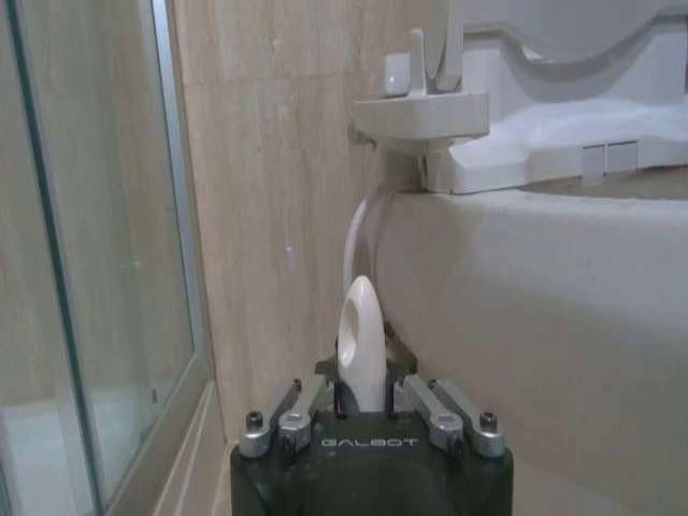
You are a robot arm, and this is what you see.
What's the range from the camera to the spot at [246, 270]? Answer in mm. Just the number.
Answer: 703
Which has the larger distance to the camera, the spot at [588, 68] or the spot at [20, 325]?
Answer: spot at [588, 68]
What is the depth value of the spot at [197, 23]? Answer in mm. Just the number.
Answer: 610
